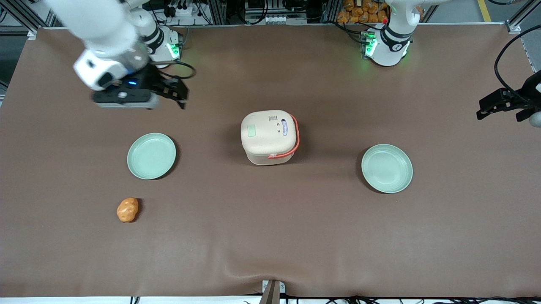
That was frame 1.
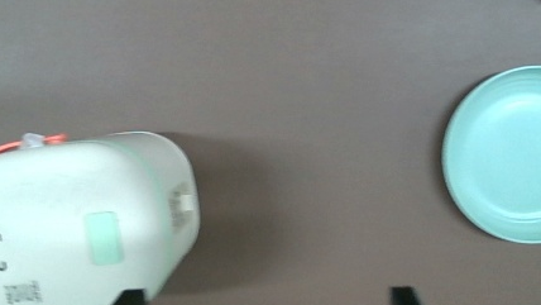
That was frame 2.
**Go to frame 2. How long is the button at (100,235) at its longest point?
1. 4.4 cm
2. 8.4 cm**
1

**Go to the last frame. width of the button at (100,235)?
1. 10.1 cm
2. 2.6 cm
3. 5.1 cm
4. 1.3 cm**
2

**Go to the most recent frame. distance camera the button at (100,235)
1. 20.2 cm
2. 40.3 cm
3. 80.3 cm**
2

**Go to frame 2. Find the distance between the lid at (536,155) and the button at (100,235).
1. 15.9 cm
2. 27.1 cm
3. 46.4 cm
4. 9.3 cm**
3

